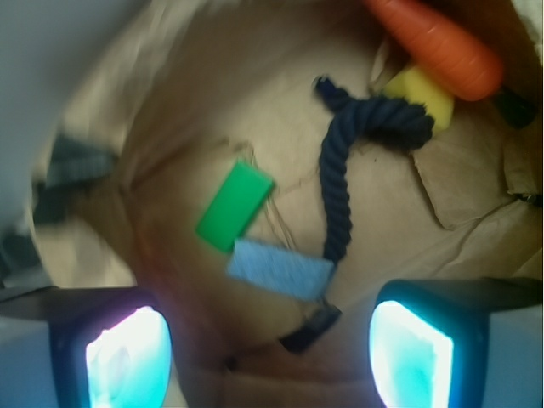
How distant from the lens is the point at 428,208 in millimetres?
195

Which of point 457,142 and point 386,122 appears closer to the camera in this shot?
point 386,122

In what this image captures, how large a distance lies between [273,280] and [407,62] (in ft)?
0.519

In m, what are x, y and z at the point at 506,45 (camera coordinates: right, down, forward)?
(0.123, -0.081, 0.122)

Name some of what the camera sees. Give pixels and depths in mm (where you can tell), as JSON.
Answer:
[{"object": "yellow sponge-like block", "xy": [421, 92], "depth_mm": 159}, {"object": "green block", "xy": [235, 206], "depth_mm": 190}, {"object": "light-blue speckled block", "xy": [280, 268], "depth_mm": 170}, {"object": "dark navy rope", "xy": [340, 178]}, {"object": "opened paper bag", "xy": [170, 102], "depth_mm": 177}, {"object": "orange carrot", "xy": [442, 42], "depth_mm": 133}]

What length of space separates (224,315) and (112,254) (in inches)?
4.79

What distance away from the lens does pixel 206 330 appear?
21.3 cm

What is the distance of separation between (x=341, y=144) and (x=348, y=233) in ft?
0.199

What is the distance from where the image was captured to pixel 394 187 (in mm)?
197

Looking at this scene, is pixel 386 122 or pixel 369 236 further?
pixel 369 236

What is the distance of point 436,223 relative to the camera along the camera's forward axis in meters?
0.195

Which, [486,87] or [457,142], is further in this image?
[457,142]

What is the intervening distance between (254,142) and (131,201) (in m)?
0.103

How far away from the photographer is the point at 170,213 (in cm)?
20.9

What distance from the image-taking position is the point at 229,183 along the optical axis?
19.0 cm

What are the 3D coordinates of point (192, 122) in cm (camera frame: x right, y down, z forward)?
(-4.7, -6.0, 19.7)

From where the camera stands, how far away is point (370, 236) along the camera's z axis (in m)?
0.201

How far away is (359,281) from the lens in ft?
0.664
